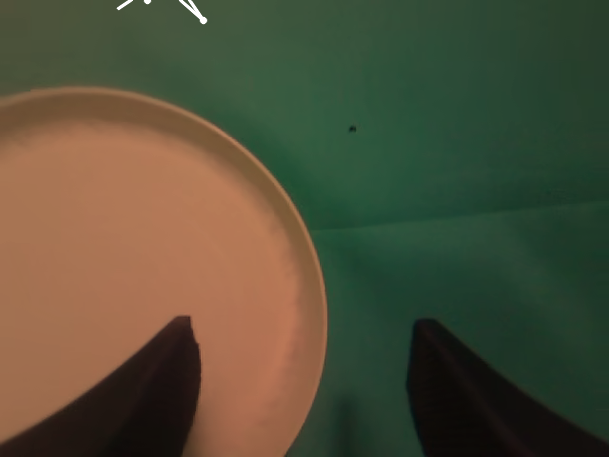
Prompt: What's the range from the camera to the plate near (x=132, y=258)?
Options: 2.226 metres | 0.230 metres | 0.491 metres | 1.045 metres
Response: 0.230 metres

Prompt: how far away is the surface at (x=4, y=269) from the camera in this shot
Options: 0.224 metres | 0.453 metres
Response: 0.224 metres

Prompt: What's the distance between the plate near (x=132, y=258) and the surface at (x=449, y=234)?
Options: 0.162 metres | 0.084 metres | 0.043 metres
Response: 0.162 metres

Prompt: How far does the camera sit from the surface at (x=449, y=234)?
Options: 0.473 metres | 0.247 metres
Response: 0.247 metres

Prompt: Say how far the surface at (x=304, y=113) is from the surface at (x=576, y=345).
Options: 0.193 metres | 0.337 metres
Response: 0.193 metres

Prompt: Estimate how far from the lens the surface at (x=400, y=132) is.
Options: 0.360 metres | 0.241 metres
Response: 0.241 metres

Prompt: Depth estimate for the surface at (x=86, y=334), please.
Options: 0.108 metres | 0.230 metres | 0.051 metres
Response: 0.230 metres

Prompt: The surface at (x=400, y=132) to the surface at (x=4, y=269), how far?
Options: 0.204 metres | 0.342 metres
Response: 0.204 metres

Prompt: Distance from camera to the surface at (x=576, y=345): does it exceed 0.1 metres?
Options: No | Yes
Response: Yes

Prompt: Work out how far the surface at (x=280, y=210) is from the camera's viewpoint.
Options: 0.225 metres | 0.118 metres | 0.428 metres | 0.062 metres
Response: 0.225 metres

